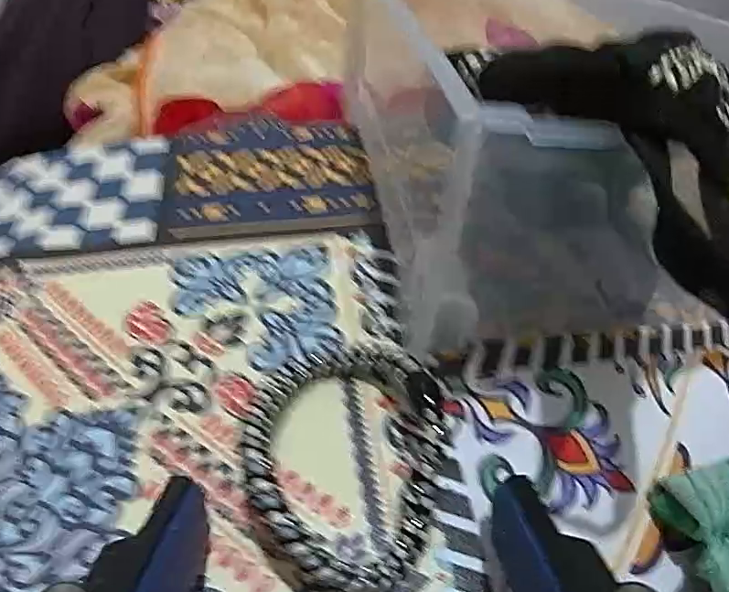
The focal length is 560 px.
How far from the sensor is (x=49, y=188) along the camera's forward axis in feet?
0.68

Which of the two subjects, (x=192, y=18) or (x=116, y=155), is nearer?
(x=116, y=155)

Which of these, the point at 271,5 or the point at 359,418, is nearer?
the point at 359,418

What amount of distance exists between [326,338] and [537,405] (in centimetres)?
6.3

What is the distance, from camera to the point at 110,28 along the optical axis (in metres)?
0.63

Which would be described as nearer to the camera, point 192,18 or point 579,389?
point 579,389

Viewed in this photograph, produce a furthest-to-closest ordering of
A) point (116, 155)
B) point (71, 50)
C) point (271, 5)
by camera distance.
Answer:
1. point (271, 5)
2. point (71, 50)
3. point (116, 155)

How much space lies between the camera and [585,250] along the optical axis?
0.13 m

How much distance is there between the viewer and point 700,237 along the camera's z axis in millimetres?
81

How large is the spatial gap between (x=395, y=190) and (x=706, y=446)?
0.410ft

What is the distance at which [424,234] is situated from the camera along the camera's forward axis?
0.13m

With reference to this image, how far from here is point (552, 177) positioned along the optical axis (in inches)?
4.42

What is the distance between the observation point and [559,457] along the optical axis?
0.14 metres

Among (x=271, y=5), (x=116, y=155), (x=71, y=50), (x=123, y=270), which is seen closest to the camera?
(x=123, y=270)

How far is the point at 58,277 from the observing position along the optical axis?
17.2 centimetres

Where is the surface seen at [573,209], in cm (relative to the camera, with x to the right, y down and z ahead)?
(4.7, -2.0, 12.1)

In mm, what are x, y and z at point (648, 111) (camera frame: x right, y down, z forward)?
(57, -38, 100)

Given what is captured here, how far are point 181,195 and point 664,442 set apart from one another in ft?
0.61

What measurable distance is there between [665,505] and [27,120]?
72.6 cm

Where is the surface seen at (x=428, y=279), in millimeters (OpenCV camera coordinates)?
(15, -4, 133)

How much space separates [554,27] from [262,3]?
549mm

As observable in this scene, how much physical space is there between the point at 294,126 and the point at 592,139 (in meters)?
0.17

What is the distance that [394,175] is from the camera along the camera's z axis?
6.81 inches
